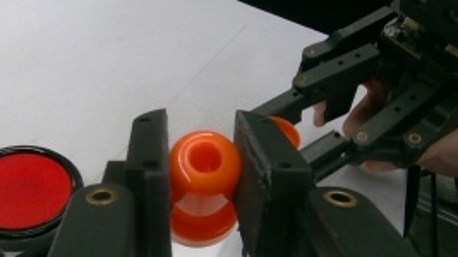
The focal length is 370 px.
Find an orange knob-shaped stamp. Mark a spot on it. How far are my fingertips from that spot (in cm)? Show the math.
Where the fingertips would meet: pixel (191, 162), depth ≈ 10.8 cm
Orange knob-shaped stamp: pixel (203, 155), depth ≈ 9.9 cm
Ahead = object depth − fingertip depth = 9.9 − 10.8 = -0.9 cm
Right of the fingertips ≈ 0.3 cm
Down from the fingertips ≈ -0.2 cm
Straight-line distance = √(ahead² + right² + down²) = √((-0.9)² + 0.3² + (-0.2)²) = 1.0 cm
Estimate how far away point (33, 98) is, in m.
0.281
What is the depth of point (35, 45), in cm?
32.8
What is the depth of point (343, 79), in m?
0.203
